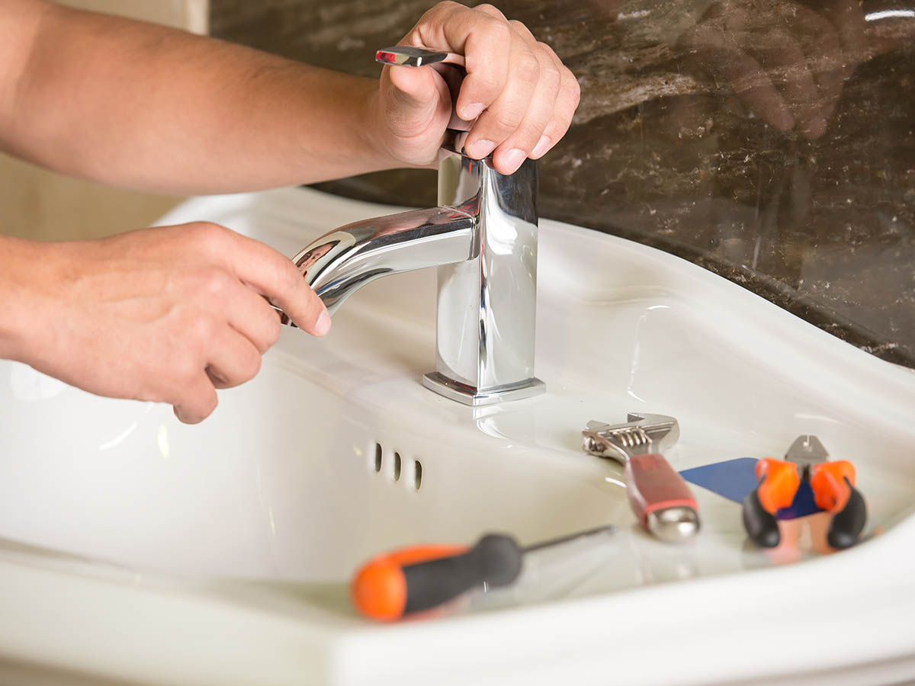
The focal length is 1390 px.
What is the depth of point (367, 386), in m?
0.892
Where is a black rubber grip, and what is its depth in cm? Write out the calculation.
Location: (462, 572)
Edge pixels: (406, 594), (521, 549)
Apparent size = √((521 − 406)² + (594 − 549)²) = 123 px
Actual size ≈ 4.9 cm
Distance from the camera = focal length × actual size / apparent size = 1390 × 4.9 / 123 = 55.4 cm
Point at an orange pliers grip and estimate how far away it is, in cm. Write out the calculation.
Location: (776, 484)
Edge pixels: (773, 514), (776, 460)
Apparent size = √((776 − 773)² + (514 − 460)²) = 54 px
Actual size ≈ 2.6 cm
Distance from the camera = focal length × actual size / apparent size = 1390 × 2.6 / 54 = 66.9 cm
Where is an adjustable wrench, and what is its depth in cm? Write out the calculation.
Location: (648, 472)
Edge pixels: (619, 424), (687, 539)
Apparent size = √((687 − 619)² + (539 − 424)²) = 134 px
Actual size ≈ 6.5 cm
Distance from the camera = focal length × actual size / apparent size = 1390 × 6.5 / 134 = 67.4 cm
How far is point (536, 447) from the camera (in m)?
0.770
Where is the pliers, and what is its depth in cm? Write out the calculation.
Location: (823, 488)
Edge pixels: (746, 495), (860, 493)
Apparent size = √((860 − 746)² + (495 − 493)²) = 114 px
Actual size ≈ 5.4 cm
Distance from the camera = focal length × actual size / apparent size = 1390 × 5.4 / 114 = 65.8 cm
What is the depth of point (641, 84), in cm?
88.9
